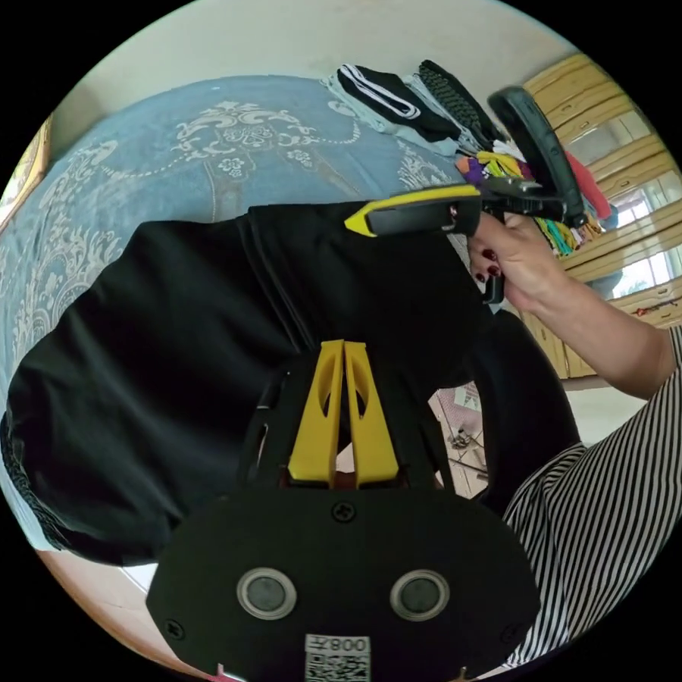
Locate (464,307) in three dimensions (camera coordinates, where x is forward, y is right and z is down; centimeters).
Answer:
(40.2, 25.8, -7.3)

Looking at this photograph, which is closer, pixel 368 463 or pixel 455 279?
pixel 368 463

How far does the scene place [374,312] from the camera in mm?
326

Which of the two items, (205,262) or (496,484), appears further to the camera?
(496,484)

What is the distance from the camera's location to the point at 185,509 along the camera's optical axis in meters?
0.173

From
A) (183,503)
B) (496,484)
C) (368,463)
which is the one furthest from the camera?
(496,484)

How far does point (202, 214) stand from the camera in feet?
0.926

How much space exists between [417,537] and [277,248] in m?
0.326

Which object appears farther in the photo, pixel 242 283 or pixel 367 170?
pixel 367 170

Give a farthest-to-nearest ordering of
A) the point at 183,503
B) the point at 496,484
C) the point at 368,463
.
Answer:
the point at 496,484, the point at 183,503, the point at 368,463

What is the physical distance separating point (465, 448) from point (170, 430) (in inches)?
70.23

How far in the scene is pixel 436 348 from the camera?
357mm

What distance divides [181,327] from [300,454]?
0.833ft

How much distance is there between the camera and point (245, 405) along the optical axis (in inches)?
9.35

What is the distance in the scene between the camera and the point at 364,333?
1.024ft

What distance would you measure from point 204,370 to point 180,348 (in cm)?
4.3

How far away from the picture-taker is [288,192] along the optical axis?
344mm

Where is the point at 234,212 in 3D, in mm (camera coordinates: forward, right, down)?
(302, -181, -221)

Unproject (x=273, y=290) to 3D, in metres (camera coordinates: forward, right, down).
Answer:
(0.272, -0.090, -0.067)

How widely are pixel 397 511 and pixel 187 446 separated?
0.263 metres

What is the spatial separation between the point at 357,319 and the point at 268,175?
1.130 ft

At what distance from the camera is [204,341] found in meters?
0.234

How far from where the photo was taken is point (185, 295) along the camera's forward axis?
230mm
